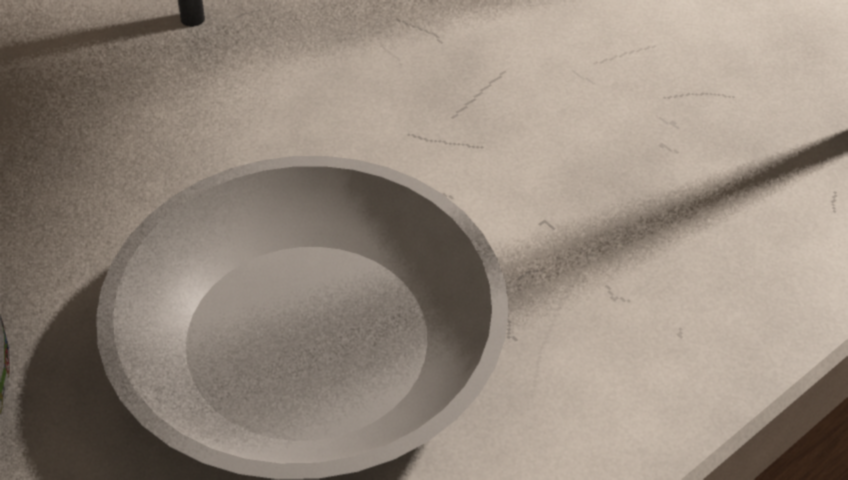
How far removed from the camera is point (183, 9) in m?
0.30

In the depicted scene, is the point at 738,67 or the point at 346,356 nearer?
the point at 346,356

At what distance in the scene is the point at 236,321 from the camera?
0.781 ft

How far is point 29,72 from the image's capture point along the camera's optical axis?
29.0 centimetres

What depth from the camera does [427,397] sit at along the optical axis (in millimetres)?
224

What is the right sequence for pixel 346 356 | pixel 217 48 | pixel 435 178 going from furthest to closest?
pixel 217 48 → pixel 435 178 → pixel 346 356

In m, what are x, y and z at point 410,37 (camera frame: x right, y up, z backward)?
(-0.003, 0.050, -0.302)

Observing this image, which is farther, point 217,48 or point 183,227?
point 217,48

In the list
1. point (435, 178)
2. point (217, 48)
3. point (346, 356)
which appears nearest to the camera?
point (346, 356)

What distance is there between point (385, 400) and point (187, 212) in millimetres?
55

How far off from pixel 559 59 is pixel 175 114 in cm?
9.2

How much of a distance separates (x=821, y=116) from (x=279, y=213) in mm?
129

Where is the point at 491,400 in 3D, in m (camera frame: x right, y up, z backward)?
(0.013, -0.030, -0.232)

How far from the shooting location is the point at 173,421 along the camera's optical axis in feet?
0.70

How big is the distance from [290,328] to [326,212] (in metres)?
0.03

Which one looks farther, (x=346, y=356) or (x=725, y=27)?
(x=725, y=27)

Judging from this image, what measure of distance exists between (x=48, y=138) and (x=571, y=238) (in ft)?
0.39

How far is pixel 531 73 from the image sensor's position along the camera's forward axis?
0.965 feet

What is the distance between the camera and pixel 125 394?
21.2cm

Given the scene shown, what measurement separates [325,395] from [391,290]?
28mm

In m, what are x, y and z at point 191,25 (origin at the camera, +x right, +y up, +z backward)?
(-0.057, 0.053, -0.302)

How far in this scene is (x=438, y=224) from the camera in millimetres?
244

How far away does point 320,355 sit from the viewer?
9.18 inches
